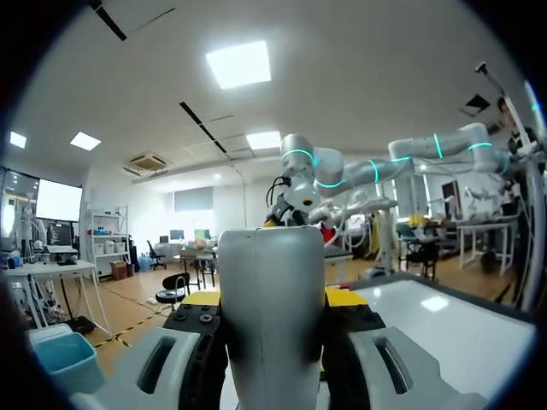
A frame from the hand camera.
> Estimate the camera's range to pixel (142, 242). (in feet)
12.9 feet
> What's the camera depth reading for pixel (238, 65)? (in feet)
4.4 feet
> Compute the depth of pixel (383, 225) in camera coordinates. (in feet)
6.6 feet
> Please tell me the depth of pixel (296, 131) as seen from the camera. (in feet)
9.6 feet
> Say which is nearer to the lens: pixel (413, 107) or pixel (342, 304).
pixel (342, 304)
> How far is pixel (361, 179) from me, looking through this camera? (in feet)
1.9 feet
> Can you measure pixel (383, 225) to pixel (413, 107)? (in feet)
6.5 feet
